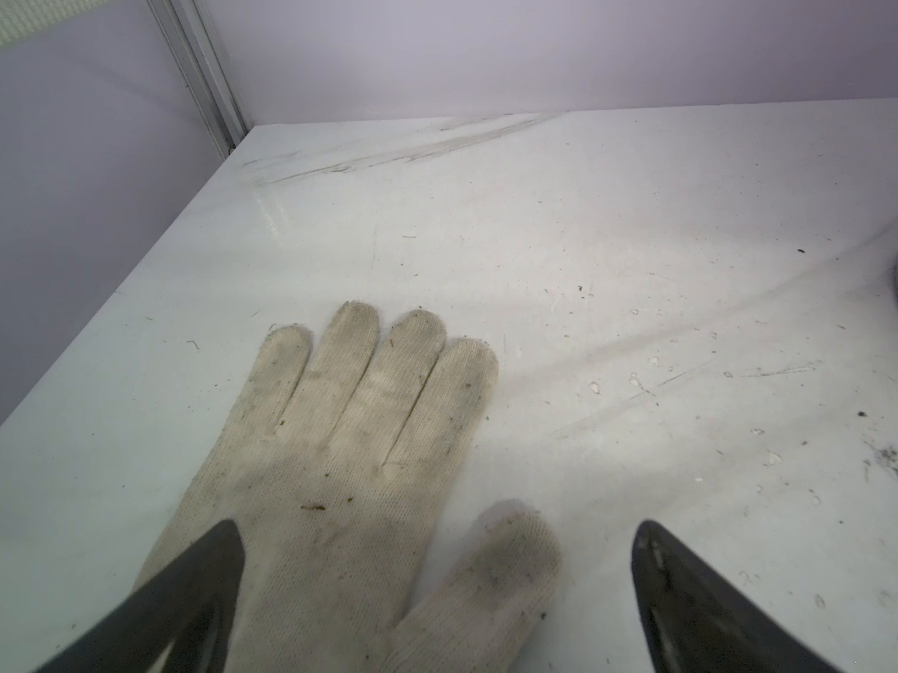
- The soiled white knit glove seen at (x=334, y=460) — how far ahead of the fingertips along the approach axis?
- About 6.1 cm along the axis.
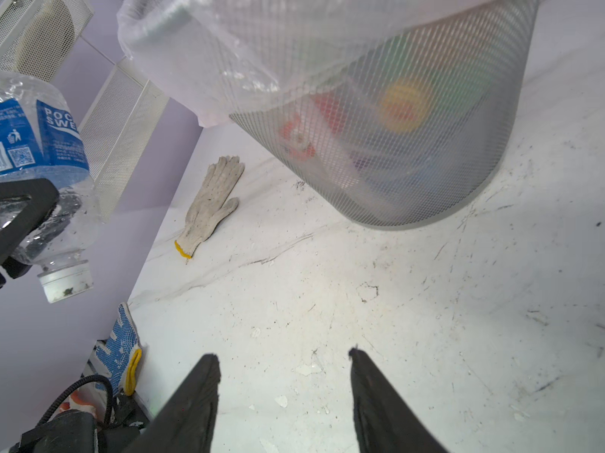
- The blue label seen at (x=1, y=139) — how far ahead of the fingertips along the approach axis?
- About 12.7 cm along the axis.
